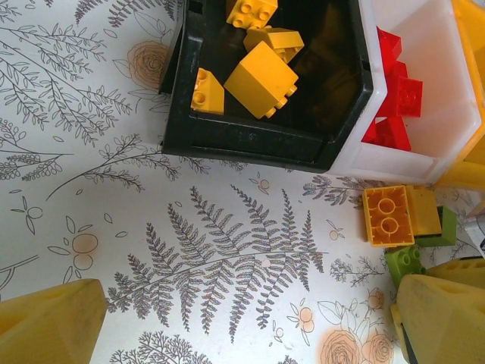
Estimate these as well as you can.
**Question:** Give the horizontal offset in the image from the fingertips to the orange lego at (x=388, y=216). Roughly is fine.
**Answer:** 12 cm right

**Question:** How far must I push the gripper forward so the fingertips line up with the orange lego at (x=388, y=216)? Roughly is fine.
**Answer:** around 14 cm

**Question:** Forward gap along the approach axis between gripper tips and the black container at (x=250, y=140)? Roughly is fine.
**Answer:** around 11 cm

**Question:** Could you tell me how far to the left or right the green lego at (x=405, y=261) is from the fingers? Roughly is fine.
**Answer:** 14 cm right

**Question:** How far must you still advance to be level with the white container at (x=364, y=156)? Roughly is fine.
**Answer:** around 14 cm

